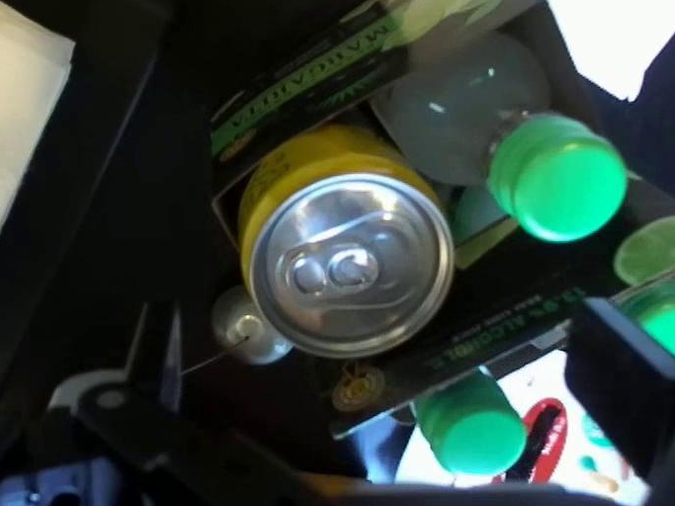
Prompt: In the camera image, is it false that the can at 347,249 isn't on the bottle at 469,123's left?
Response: yes

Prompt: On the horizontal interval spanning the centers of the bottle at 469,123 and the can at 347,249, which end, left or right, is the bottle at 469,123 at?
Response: right

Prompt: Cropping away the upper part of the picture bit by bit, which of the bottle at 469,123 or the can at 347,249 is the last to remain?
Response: the can

